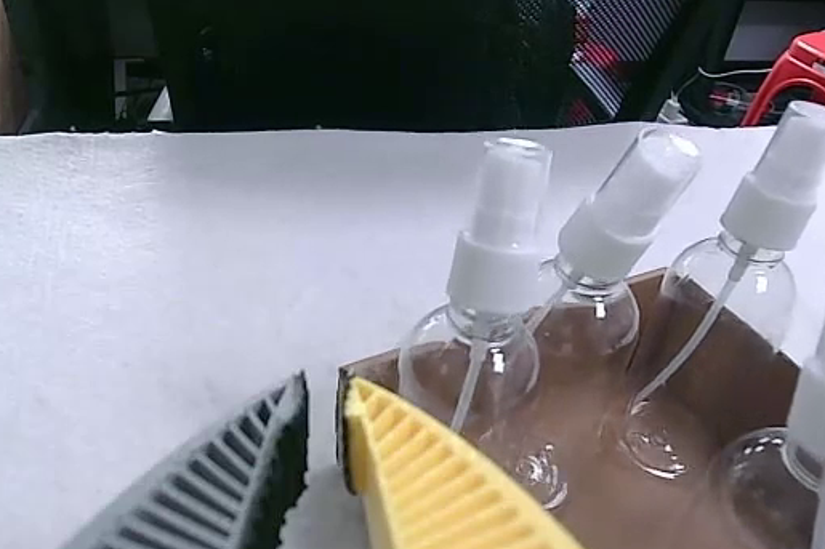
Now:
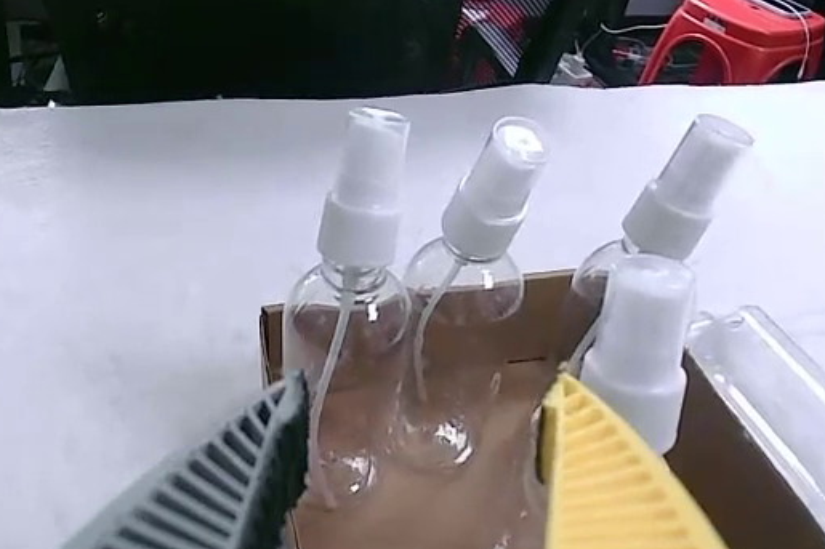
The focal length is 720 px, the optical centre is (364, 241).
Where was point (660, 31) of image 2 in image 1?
[764, 75]
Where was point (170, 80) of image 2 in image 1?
[268, 111]
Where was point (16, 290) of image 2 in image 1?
[115, 309]
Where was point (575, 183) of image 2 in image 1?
[691, 226]
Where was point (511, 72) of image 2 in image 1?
[612, 112]
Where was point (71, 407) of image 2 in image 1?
[162, 431]
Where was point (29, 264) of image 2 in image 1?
[128, 284]
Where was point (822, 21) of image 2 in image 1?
out of view
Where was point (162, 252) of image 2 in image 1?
[257, 278]
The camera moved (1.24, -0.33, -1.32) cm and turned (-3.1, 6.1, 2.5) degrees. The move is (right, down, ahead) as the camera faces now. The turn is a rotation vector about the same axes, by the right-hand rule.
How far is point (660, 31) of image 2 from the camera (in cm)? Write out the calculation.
Same point in image 1: (764, 75)
Lens distortion: small
Without the rotation = (764, 75) rotated by (3.1, -6.1, -2.5) degrees = (666, 28)
Shift in x = 666 − 660 = 6 px, too small to triangulate
Estimated depth ≈ 228.3 cm
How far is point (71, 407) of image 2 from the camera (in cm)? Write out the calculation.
Same point in image 1: (162, 431)
Lens distortion: small
Without the rotation = (162, 431) rotated by (3.1, -6.1, -2.5) degrees = (88, 406)
Shift in x = 88 − 71 = 17 px
Pixels from centre = 88 − 364 = -276 px
Depth = (focal length × move right − pixels from centre × move ahead) / shift = (720 × 1.24 − (-276) × (-1.32)) / 17 = (892.8 − 364.32) / 17 = 528.48 / 17 = 31.1 cm
